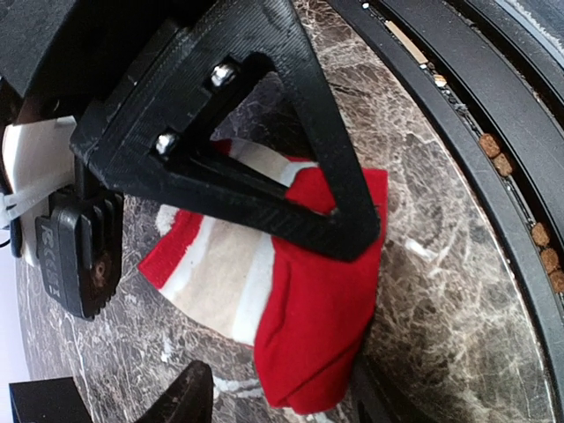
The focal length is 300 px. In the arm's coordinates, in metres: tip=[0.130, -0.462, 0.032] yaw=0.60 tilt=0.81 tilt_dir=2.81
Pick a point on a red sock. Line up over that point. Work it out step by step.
Red sock: pixel (308, 308)
Where the gripper would land: (281, 372)
Offset right in the picture ≈ 0.011 m
Offset up in the picture ≈ 0.024 m
Picture right, in the arm's axes = (cos(yaw), sin(yaw)) = (cos(0.60), sin(0.60)) = (0.825, 0.565)
Picture up, in the arm's axes = (-sin(yaw), cos(yaw)) = (-0.565, 0.825)
Move = offset right * picture right + offset up * picture up = 0.011 * (0.825, 0.565) + 0.024 * (-0.565, 0.825) = (-0.004, 0.026) m
Target = tip + move = (0.130, -0.462) + (-0.004, 0.026) = (0.126, -0.436) m
Length of the move = sqrt((-0.004)^2 + 0.026^2) = 0.026 m
Lined up already (within 0.02 m)? 0.026 >= 0.02, so no
